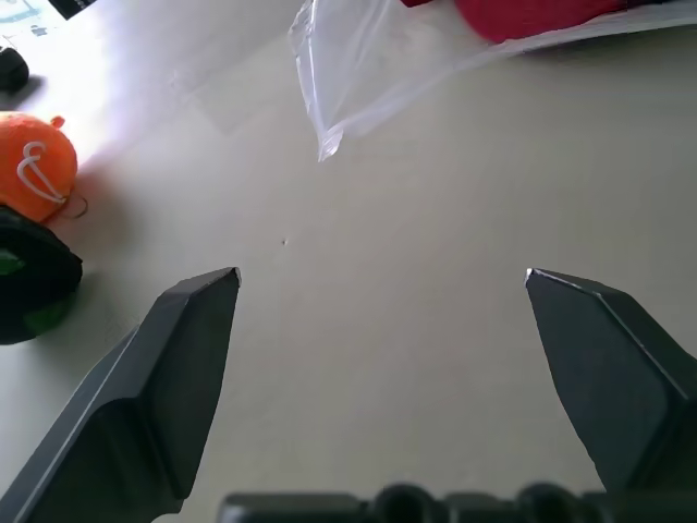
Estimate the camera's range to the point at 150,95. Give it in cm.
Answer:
33.2 centimeters
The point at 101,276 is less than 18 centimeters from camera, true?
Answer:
no
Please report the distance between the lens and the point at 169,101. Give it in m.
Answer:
0.316 meters
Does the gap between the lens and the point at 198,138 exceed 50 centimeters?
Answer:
no
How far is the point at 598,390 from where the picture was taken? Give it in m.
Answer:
0.075 meters
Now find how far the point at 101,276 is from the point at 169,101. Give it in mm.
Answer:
149 millimeters
